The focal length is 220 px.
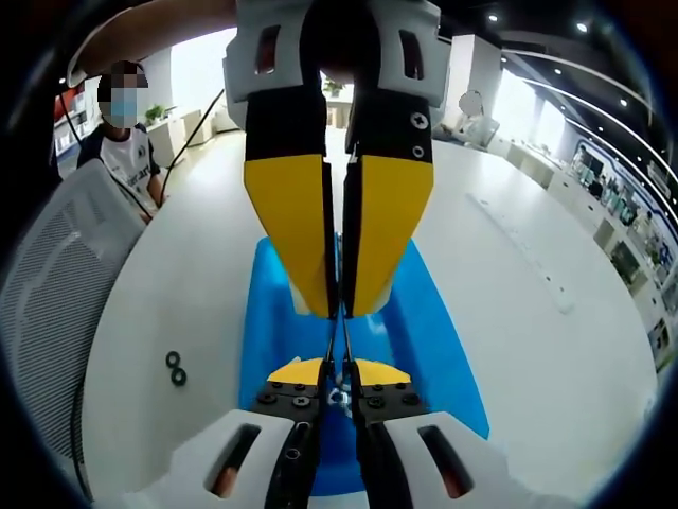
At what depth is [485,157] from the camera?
70.5 cm

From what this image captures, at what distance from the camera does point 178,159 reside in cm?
233.7

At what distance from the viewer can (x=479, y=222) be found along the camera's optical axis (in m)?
0.309

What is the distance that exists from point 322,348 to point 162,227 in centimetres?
28.6

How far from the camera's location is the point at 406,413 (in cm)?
6.0

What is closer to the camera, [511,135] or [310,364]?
[310,364]

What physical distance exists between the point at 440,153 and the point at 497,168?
0.258 m

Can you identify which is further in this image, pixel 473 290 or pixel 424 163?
pixel 473 290

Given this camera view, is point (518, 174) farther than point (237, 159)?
Yes

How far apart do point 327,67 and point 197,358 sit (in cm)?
20.1

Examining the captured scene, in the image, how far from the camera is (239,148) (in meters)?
0.494

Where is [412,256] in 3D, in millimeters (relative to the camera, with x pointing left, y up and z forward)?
(-54, 2, 167)

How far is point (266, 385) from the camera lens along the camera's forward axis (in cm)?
7.5

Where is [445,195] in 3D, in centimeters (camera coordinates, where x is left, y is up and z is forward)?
(-18.5, 11.3, 36.1)

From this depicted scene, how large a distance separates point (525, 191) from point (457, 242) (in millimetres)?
513

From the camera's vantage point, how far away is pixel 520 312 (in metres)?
0.188

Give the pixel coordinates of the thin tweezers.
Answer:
(346, 344)

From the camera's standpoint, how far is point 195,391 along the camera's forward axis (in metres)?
0.117
